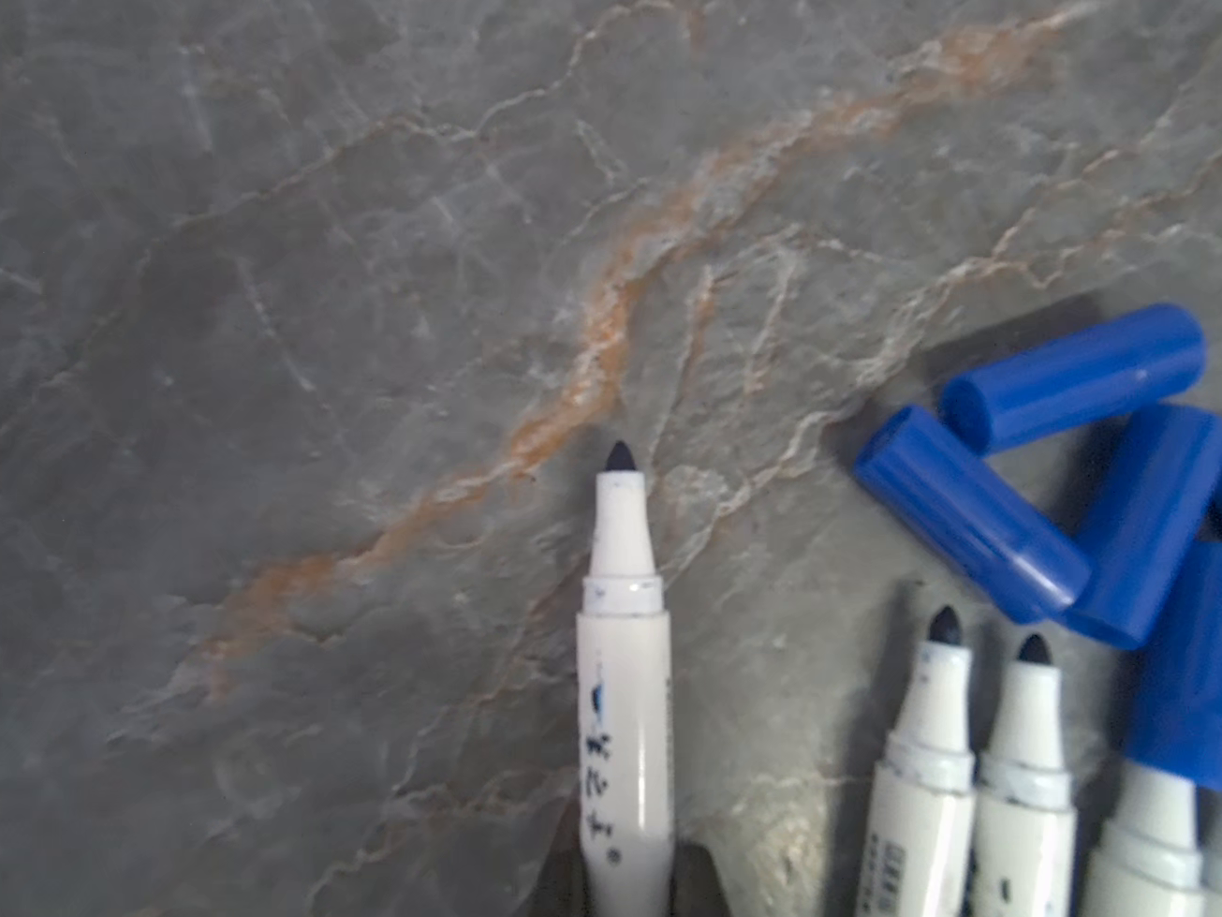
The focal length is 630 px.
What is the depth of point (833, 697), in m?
0.102
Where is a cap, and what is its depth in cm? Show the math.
Pixel: (1075, 378)
Opposite edges: (1059, 338), (1089, 423)
Size in pixels = √((1089 − 1059)² + (423 − 338)²) = 90 px
Actual size ≈ 1.3 cm
Depth = focal length × actual size / size in pixels = 630 × 1.3 / 90 = 9.1 cm
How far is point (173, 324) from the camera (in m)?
0.097
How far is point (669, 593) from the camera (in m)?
0.100
